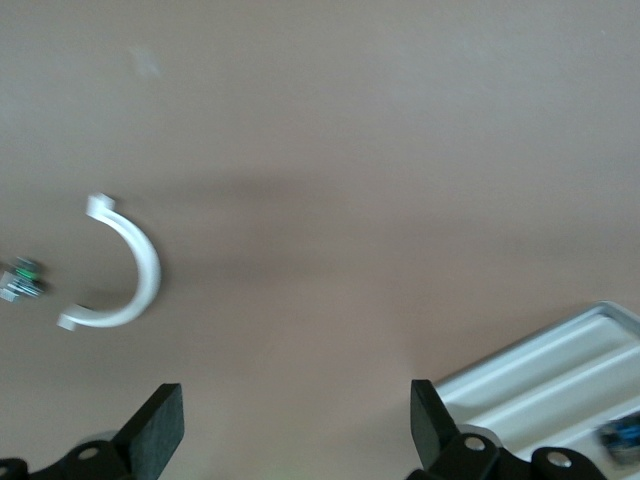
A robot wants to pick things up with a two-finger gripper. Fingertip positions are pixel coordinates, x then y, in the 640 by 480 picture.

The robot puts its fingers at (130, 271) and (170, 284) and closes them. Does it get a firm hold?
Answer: Yes

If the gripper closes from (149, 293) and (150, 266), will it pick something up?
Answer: No

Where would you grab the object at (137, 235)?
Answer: [[136, 275], [163, 285]]

